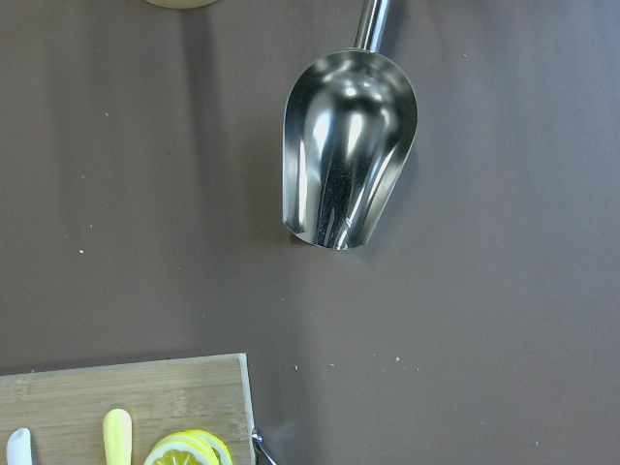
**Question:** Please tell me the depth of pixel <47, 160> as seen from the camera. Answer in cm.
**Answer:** 38.7

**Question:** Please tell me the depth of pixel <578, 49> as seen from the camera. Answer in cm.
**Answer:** 34.9

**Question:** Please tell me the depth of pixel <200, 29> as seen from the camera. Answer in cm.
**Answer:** 37.9

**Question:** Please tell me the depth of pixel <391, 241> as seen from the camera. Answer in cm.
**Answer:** 35.7

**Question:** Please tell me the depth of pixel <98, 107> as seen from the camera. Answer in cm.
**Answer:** 38.4

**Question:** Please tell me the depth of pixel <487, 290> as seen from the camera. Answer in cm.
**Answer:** 34.8

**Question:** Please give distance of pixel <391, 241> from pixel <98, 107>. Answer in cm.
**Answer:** 27.4

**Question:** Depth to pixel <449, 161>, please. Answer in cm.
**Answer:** 35.5

